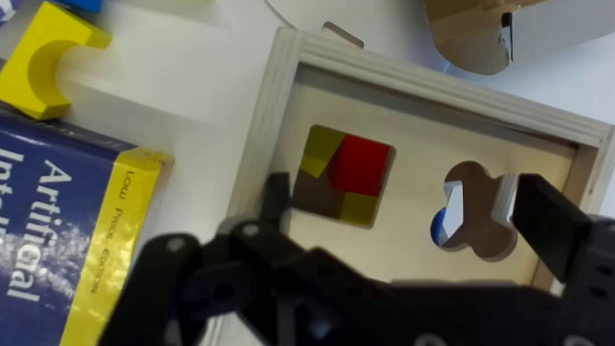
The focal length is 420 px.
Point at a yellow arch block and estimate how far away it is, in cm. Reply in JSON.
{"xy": [25, 84], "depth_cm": 23.3}
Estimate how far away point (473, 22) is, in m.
0.241
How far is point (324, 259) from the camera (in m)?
0.096
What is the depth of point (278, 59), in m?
0.154
